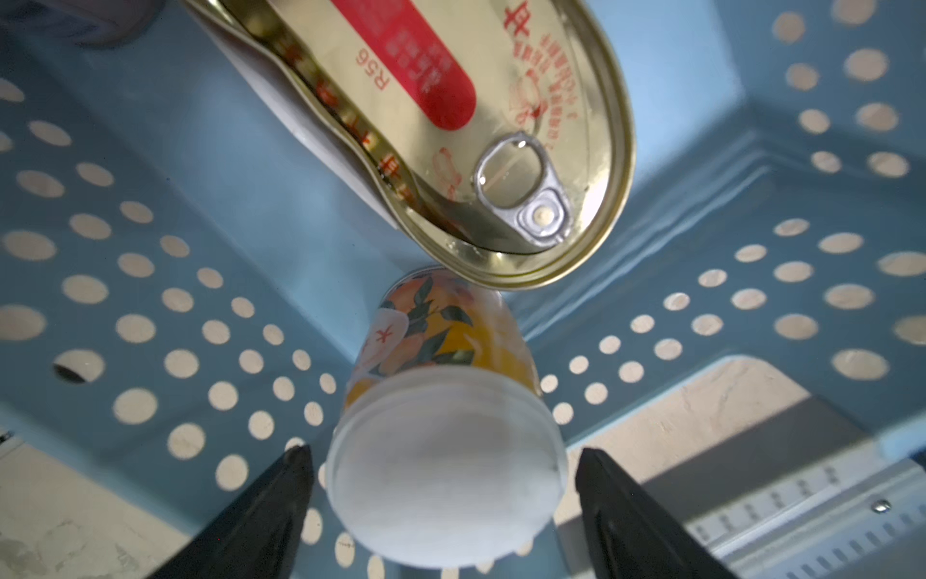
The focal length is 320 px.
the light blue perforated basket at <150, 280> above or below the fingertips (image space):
above
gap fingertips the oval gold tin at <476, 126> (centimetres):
8.8
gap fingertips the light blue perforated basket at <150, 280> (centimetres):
10.2
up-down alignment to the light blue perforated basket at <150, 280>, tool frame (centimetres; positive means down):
-4.5
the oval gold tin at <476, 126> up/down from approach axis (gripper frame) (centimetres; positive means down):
-8.4
